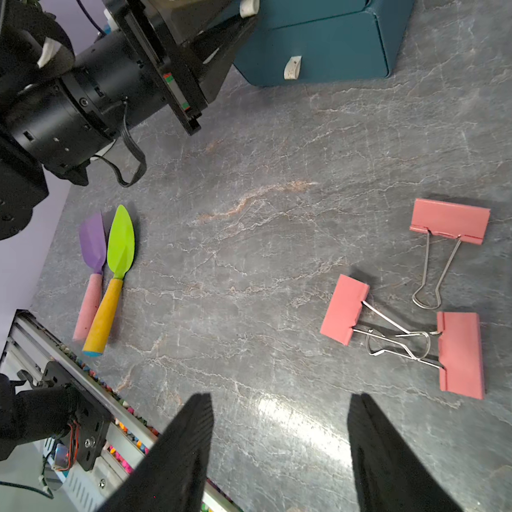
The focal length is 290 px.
1. Estimate the gripper-frame move that brings the fingertips to the pink binder clip at (441, 219).
Approximately 12.6 cm to the right, 0.7 cm up and 14.8 cm forward.
